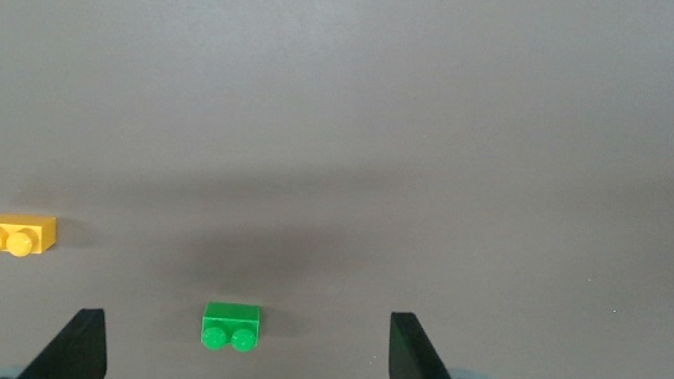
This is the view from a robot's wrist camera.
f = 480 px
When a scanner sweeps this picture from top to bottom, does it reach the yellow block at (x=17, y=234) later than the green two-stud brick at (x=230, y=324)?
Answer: no
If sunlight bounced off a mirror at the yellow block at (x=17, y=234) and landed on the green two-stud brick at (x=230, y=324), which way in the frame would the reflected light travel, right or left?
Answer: right
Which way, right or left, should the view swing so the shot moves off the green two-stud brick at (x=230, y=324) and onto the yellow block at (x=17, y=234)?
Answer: left
